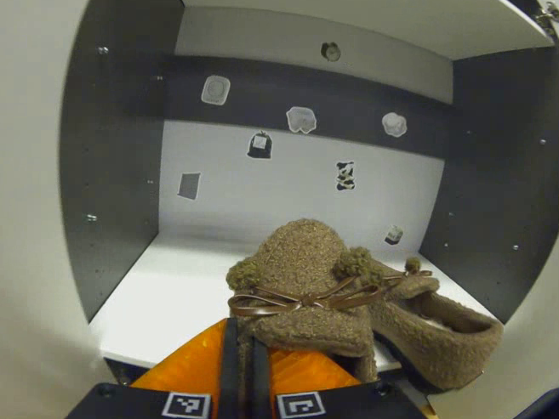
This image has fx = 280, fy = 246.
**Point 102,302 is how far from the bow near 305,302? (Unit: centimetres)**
Just about 23.4 centimetres.

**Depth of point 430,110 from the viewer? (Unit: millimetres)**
It's 411 millimetres away.

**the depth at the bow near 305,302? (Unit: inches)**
Its depth is about 5.0 inches.

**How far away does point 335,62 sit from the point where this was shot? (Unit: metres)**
Somewhere near 0.369 metres.

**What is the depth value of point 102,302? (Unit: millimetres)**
Approximately 231 millimetres.

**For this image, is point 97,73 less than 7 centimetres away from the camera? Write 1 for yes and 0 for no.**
0

